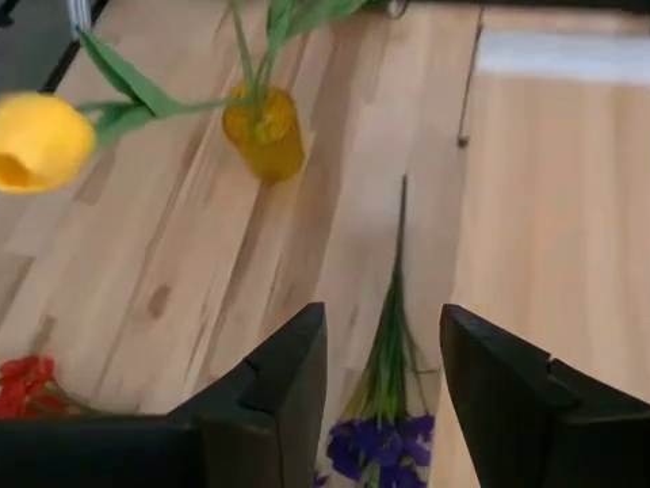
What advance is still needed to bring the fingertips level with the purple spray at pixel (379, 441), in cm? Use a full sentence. The forward offset of the purple spray at pixel (379, 441) from the gripper's fingertips along the gripper's axis is 15.7 cm.
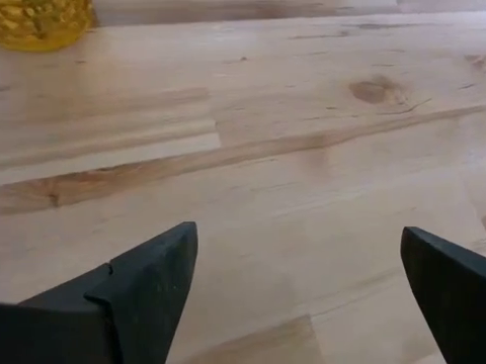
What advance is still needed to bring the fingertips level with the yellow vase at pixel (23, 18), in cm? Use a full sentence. The forward offset of the yellow vase at pixel (23, 18) from the gripper's fingertips along the gripper's axis is 7.6 cm.
